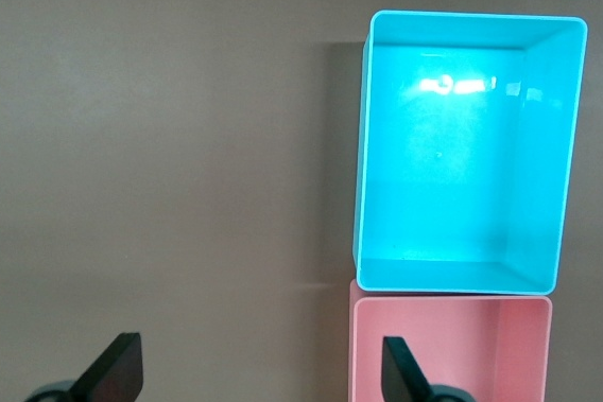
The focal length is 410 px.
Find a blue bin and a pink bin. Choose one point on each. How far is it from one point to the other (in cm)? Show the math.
Blue bin: at (470, 95), depth ≈ 55.7 cm
Pink bin: at (482, 345), depth ≈ 60.0 cm
Offset in the image plane ≈ 35.8 cm
Depth offset = 60.0 - 55.7 = 4.3 cm
Total distance = sqrt(offset in the image plane^2 + depth offset^2) = sqrt(35.8^2 + 4.3^2) = 36.1 cm
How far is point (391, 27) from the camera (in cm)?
48.6
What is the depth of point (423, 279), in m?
0.514
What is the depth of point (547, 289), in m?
0.491
